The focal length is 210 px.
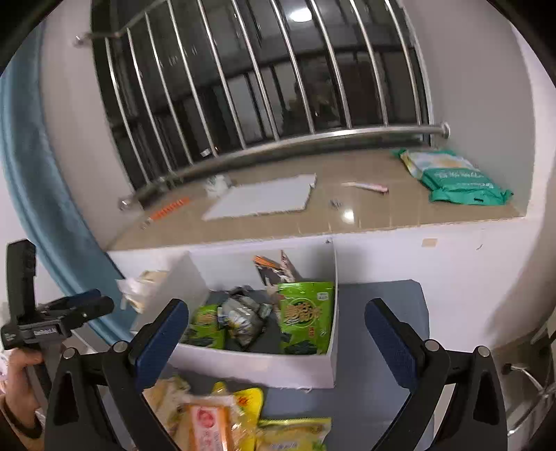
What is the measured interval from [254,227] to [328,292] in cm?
19.9

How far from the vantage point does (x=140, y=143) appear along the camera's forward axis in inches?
30.11

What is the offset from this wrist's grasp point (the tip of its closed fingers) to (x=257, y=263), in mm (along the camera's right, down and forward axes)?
(-27, 3, 208)

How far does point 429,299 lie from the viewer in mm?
363

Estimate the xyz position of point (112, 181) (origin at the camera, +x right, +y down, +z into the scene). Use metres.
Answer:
(-0.635, -0.226, 0.639)

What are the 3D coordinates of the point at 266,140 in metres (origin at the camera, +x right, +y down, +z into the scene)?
(-0.030, -0.368, 0.736)

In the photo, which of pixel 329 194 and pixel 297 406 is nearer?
pixel 297 406

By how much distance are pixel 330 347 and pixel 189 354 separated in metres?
0.172

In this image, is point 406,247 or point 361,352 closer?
point 361,352

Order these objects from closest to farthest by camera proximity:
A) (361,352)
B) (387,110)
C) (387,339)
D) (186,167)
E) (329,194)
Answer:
1. (387,339)
2. (361,352)
3. (329,194)
4. (387,110)
5. (186,167)

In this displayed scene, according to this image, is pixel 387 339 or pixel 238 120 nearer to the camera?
pixel 387 339

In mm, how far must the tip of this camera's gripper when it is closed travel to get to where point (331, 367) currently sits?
122

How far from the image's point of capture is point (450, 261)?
0.988 feet

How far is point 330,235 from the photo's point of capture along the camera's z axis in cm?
32.9

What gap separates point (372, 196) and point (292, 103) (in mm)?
470

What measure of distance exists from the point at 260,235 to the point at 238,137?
486 millimetres

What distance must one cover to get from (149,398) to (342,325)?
1.035 ft

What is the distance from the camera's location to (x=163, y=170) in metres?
0.883

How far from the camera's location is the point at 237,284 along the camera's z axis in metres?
0.426

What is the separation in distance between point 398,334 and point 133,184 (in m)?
0.986

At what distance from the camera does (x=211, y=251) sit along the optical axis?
394 mm

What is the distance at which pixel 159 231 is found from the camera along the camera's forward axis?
0.543m

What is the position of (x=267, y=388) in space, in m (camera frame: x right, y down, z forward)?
(-0.010, 0.214, 0.252)

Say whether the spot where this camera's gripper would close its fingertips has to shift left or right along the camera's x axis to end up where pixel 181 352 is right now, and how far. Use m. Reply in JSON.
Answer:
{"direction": "left", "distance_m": 0.119}

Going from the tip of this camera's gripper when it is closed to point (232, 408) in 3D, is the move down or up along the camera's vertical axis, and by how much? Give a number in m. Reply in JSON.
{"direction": "down", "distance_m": 0.167}

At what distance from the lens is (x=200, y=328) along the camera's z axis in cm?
36.0

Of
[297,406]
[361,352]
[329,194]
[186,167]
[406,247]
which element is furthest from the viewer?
[186,167]
